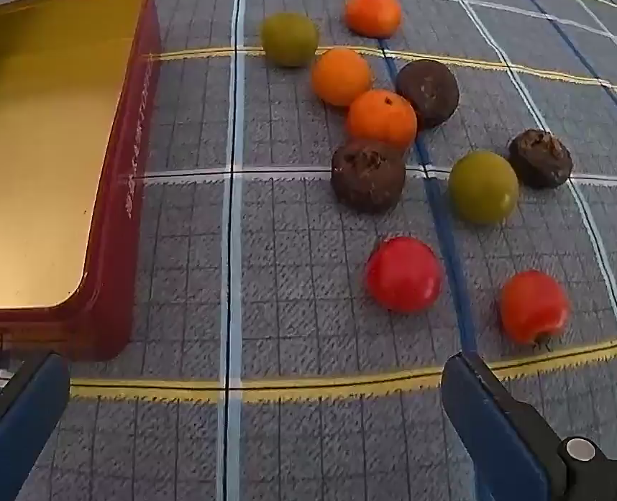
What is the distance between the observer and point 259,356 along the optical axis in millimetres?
173

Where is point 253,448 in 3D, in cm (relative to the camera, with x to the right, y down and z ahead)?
(-1.9, 7.5, 15.5)

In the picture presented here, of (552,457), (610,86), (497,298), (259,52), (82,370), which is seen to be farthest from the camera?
(610,86)

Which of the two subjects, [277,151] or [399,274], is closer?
[399,274]

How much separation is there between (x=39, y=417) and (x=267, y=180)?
0.163 m

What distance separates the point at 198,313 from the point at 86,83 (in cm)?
18.1

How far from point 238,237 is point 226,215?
1.4 centimetres

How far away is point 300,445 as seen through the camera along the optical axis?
0.158 meters

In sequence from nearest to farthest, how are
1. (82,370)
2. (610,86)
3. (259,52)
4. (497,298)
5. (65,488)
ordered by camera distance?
(65,488) < (82,370) < (497,298) < (259,52) < (610,86)

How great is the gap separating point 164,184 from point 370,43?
7.16 inches

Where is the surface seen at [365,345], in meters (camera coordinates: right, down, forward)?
(0.024, 0.039, 0.181)

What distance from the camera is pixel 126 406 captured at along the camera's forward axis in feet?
0.512

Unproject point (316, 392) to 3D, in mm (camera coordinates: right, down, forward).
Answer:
(4, 56, 169)

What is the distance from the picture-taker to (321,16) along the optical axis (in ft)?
0.998

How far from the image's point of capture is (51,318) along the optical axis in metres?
0.125

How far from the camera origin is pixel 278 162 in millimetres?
226

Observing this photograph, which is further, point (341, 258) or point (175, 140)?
point (175, 140)

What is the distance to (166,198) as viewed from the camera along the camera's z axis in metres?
0.208

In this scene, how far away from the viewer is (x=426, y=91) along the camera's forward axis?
0.231 metres

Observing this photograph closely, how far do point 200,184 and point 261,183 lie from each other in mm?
30

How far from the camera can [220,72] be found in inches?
10.27

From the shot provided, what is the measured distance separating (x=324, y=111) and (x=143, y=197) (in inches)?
4.51

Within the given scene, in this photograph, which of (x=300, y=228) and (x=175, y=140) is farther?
(x=175, y=140)
